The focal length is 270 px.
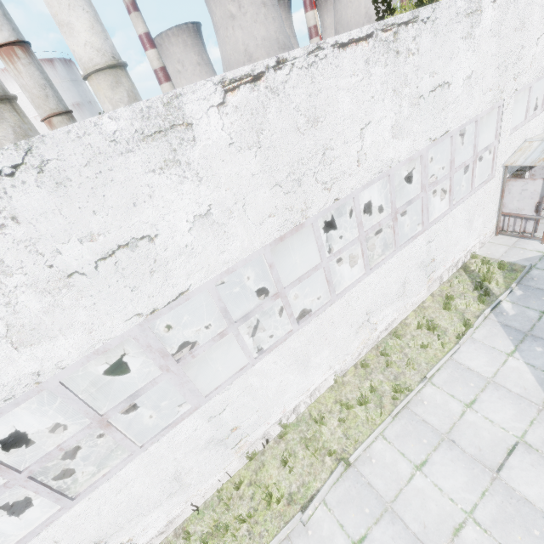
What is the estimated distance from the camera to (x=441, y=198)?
1490cm

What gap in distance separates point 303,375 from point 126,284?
5114 mm

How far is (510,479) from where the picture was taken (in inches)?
211

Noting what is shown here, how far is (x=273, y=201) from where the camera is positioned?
516 cm

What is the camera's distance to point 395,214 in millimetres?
7359

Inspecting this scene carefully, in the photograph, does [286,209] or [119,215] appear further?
[286,209]

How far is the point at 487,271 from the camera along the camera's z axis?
9.25 meters

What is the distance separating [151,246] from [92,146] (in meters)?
1.50

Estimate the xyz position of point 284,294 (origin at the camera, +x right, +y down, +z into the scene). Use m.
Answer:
(0.28, 0.50, 6.09)

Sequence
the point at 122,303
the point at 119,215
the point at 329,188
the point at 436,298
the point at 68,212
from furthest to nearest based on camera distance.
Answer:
the point at 436,298 → the point at 329,188 → the point at 122,303 → the point at 119,215 → the point at 68,212

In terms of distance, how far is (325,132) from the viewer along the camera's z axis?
531 cm

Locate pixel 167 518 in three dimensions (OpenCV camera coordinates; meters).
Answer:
(-2.40, 5.70, 6.27)

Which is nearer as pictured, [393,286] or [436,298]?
[393,286]

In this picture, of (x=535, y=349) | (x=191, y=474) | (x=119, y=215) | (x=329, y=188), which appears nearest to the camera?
(x=119, y=215)

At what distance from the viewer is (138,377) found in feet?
34.0

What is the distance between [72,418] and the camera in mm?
10297

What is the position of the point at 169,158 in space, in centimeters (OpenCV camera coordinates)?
(-151, -167, 400)

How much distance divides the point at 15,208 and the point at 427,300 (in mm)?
10851

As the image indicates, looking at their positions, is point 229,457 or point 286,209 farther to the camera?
point 229,457

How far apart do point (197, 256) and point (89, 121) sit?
2.30 meters

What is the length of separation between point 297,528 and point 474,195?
10.9m

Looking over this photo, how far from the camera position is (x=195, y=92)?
3910 millimetres

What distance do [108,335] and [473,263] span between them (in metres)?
12.1
